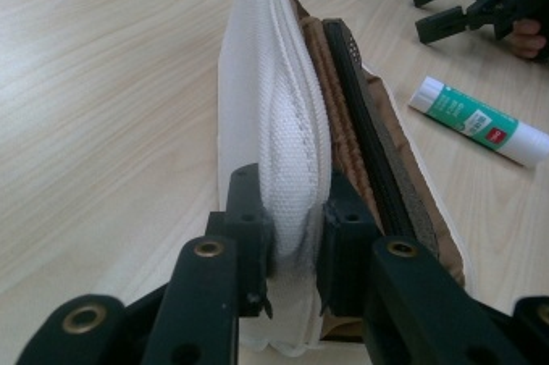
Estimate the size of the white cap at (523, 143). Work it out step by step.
Real size ≈ 2.7 cm
Edges: (510, 136), (546, 155)
Size in the image = √((546 - 510)² + (155 - 136)²) = 41 px
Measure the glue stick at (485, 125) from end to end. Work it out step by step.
Real size ≈ 9.7 cm
Edges: (417, 91), (546, 155)
Size in the image = √((546 - 417)² + (155 - 91)²) = 144 px
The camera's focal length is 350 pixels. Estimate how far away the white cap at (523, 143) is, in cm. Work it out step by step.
Depth = focal length · real size / size in the image = 350 · 2.7 / 41 = 23.0 cm
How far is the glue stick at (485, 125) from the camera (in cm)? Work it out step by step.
Depth = focal length · real size / size in the image = 350 · 9.7 / 144 = 23.6 cm
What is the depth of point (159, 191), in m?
0.191
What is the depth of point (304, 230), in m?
0.090
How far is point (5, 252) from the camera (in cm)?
15.8
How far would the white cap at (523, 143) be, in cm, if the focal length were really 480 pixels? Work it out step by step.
Depth = focal length · real size / size in the image = 480 · 2.7 / 41 = 31.6 cm
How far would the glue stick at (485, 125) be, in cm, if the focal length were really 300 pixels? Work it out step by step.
Depth = focal length · real size / size in the image = 300 · 9.7 / 144 = 20.2 cm
